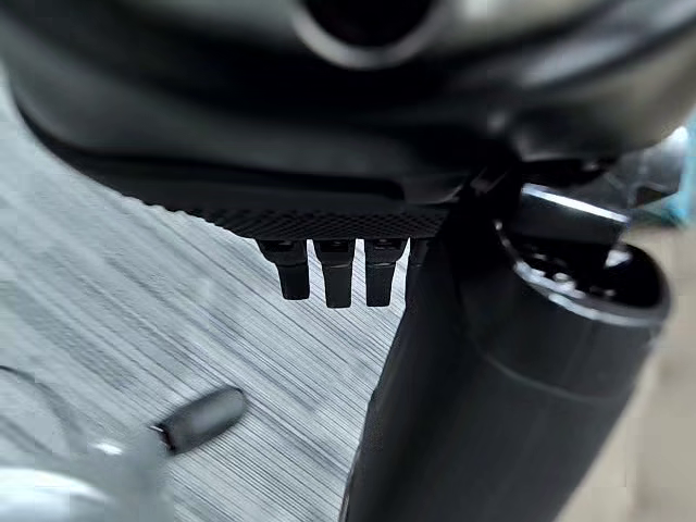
Q1. which is nearer, pixel (439, 350) or pixel (251, 272)
Reply in plain English.
A1. Pixel (439, 350) sits closer.

Q2. Report the depth value at pixel (465, 495). Reply in plain English.
A2. It's 6.5 cm away.

Q3. What's the depth of pixel (657, 122) in this frame? Reply in plain English.
A3. It's 5.3 cm away.

Q4. Depth to pixel (425, 455), please. Reply in plain English.
A4. About 6.7 cm from the camera.

Q5. How far away does pixel (446, 208) sit from the point where this was shot? Reply in plain English.
A5. The depth is 7.1 cm.

Q6. Give the depth of pixel (358, 378) relative to the camera. Reply in plain English.
A6. It's 64.1 cm away.

